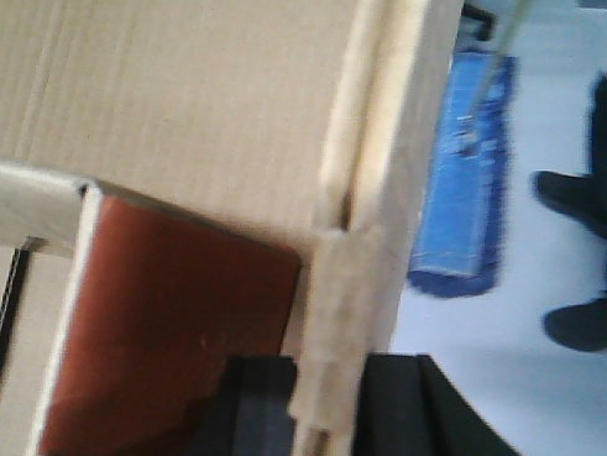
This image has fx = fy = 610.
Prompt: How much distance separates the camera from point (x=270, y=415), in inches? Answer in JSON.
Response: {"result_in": 3.6}

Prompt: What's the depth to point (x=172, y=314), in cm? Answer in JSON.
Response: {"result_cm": 16.0}

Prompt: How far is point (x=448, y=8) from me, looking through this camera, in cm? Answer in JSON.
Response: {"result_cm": 15.5}

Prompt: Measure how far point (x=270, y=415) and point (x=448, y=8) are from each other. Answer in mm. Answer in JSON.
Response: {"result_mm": 113}

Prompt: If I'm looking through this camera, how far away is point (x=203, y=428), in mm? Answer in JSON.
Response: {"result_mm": 89}

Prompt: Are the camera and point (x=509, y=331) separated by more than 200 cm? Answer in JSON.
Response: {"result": false}

